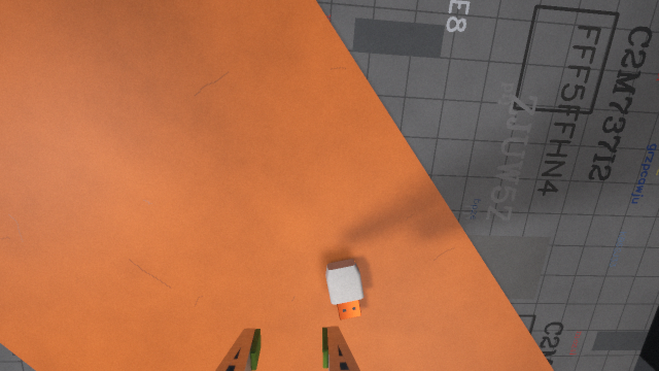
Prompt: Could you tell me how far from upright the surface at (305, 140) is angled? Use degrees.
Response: 90°

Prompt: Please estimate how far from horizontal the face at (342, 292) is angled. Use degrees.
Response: 0°

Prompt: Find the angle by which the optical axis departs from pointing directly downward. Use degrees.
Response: 21°

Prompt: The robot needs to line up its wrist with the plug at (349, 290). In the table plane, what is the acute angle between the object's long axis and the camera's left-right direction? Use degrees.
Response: 81°

